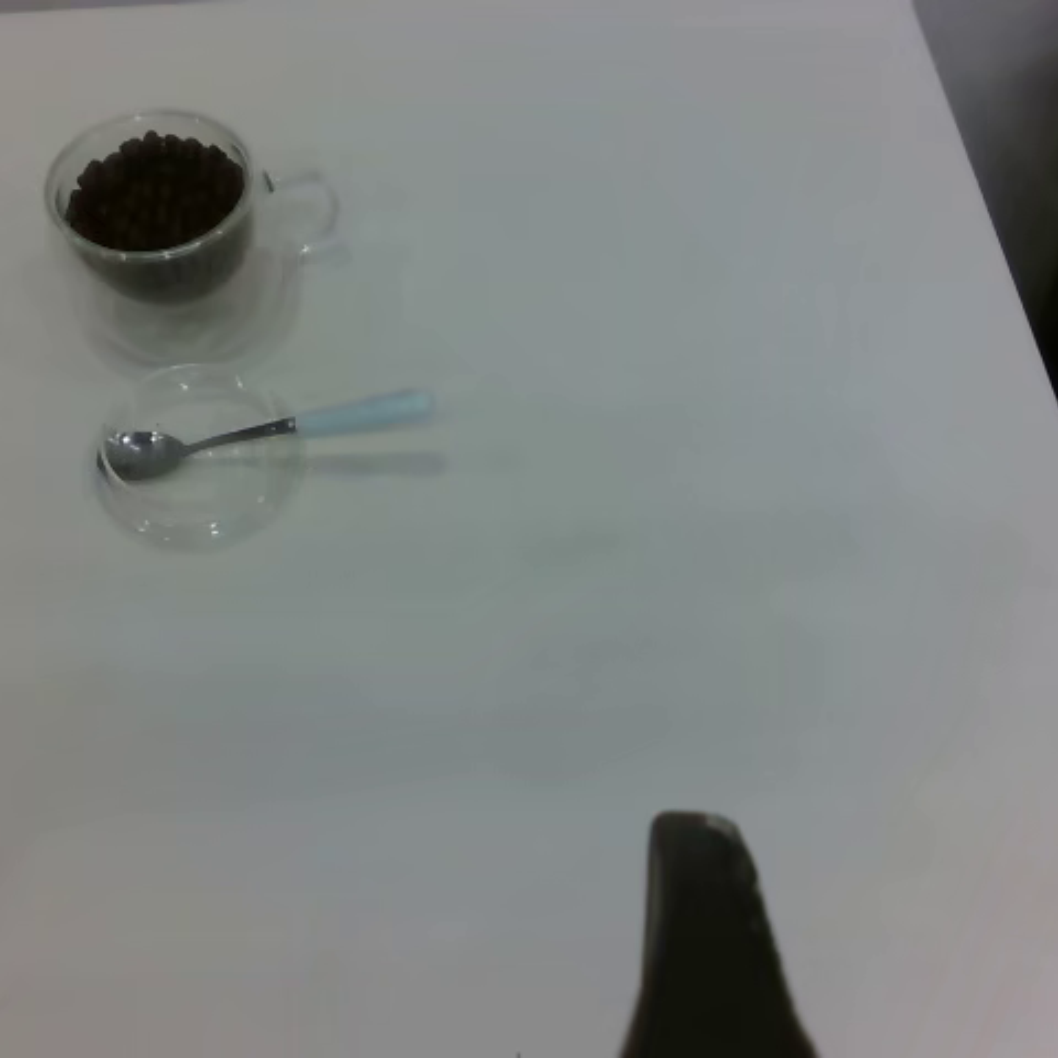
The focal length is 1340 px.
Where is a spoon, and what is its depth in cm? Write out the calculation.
Pixel: (142, 452)
Opposite edges: (97, 461), (431, 412)
Size in pixels = sqrt((431 - 97)^2 + (461 - 412)^2) = 338 px
Real size ≈ 14.3 cm
Distance = focal length * real size / size in pixels = 1340 * 14.3 / 338 = 56.7 cm
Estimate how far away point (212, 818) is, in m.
0.49
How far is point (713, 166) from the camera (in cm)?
65.7
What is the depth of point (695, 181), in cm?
65.1
